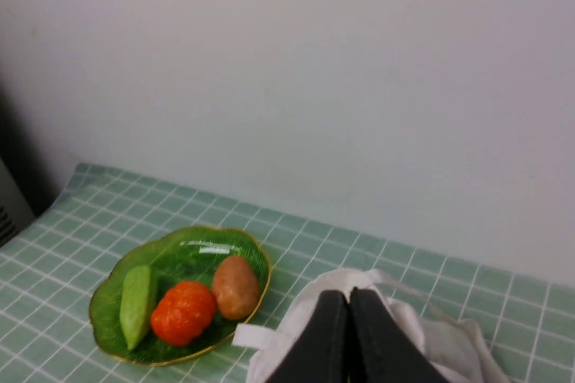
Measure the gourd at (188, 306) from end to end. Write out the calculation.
Real span: about 7.4 cm
Edge pixels: (163, 340), (205, 286)
Span in the image = sqrt((205 - 163)^2 + (340 - 286)^2) = 68 px
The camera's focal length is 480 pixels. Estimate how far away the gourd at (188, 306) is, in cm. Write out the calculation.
Depth = focal length * real span / span in the image = 480 * 7.4 / 68 = 52.2 cm
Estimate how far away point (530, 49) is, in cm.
43.1
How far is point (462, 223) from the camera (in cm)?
60.2
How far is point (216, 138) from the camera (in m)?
0.693
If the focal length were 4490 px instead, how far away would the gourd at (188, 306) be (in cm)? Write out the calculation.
Depth = focal length * real span / span in the image = 4490 * 7.4 / 68 = 488.6 cm
